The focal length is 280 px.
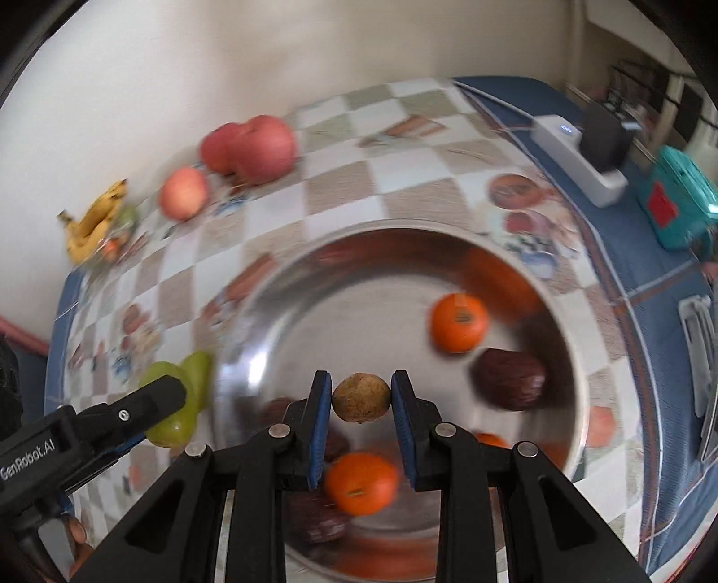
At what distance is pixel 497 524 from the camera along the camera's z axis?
8.9 cm

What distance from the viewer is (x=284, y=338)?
196 mm

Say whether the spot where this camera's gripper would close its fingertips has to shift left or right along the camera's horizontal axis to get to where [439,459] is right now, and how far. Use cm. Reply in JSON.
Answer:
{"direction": "right", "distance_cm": 2.2}

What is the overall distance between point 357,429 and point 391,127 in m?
0.31

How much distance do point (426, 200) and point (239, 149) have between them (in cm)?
19.9

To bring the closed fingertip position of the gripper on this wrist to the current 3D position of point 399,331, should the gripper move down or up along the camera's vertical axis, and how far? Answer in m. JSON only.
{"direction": "up", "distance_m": 0.021}

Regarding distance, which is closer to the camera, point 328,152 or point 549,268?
point 549,268

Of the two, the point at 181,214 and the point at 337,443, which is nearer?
the point at 337,443

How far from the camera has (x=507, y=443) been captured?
0.14 m

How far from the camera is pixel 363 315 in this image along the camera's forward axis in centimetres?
19.1

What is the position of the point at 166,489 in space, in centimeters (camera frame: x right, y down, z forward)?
(-4.9, 4.7, 4.7)

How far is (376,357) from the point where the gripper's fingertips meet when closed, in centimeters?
5.3

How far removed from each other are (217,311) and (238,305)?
0.084ft

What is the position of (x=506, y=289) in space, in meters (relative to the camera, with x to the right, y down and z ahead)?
(0.093, -0.012, 0.154)

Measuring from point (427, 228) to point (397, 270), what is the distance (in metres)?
0.04

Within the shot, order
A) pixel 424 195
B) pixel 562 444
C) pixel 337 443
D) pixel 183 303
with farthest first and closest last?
pixel 183 303 > pixel 424 195 > pixel 337 443 > pixel 562 444

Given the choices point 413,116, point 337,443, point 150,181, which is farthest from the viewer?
point 150,181

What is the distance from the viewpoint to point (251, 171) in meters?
0.25

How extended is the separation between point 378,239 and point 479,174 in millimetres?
116

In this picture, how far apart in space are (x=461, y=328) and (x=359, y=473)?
97mm

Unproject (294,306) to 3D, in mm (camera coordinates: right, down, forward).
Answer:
(-46, -1, 196)

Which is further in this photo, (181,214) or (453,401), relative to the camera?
(181,214)

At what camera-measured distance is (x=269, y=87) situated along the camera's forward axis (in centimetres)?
29.2

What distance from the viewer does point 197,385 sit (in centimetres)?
17.3

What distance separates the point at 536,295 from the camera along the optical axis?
0.450ft

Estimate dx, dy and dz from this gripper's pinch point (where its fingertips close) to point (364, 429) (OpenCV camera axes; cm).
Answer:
(0.3, 4.1, 3.6)

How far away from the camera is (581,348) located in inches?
5.61
